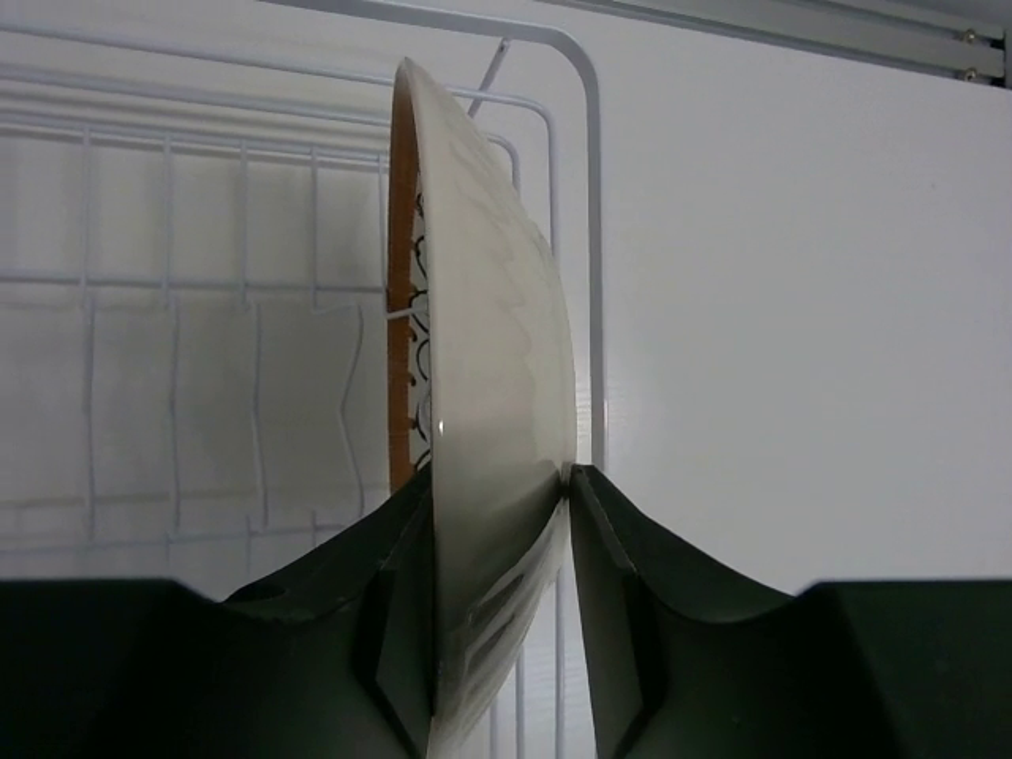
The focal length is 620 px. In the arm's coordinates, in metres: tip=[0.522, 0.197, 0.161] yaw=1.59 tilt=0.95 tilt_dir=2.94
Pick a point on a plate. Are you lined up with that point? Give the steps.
Plate: at (468, 252)
Spot straight below the gripper: (505, 477)
Gap right in the picture ≈ -0.015 m
Gap up in the picture ≈ 0.046 m
Picture right, in the arm's axes = (cos(yaw), sin(yaw)) = (cos(1.59), sin(1.59)) = (-0.019, 1.000)
Picture up, in the arm's axes = (-sin(yaw), cos(yaw)) = (-1.000, -0.019)
Move = gap right × picture right + gap up × picture up = -0.015 × (-0.019, 1.000) + 0.046 × (-1.000, -0.019) = (-0.046, -0.016) m
New position = tip + move = (0.522, 0.197) + (-0.046, -0.016) = (0.476, 0.181) m
Distance to move = √((-0.046)² + (-0.016)²) = 0.049 m
Lined up (within 0.02 m)? 0.049 ≥ 0.02, so no
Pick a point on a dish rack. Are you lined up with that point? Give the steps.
Dish rack: at (195, 230)
Spot straight below the gripper: (505, 477)
Gap right in the picture ≈ -0.101 m
Gap up in the picture ≈ 0.104 m
Picture right, in the arm's axes = (cos(yaw), sin(yaw)) = (cos(1.59), sin(1.59)) = (-0.019, 1.000)
Picture up, in the arm's axes = (-sin(yaw), cos(yaw)) = (-1.000, -0.019)
Move = gap right × picture right + gap up × picture up = -0.101 × (-0.019, 1.000) + 0.104 × (-1.000, -0.019) = (-0.102, -0.103) m
New position = tip + move = (0.522, 0.197) + (-0.102, -0.103) = (0.420, 0.094) m
Distance to move = √((-0.102)² + (-0.103)²) = 0.145 m
Lined up (within 0.02 m)? 0.145 ≥ 0.02, so no
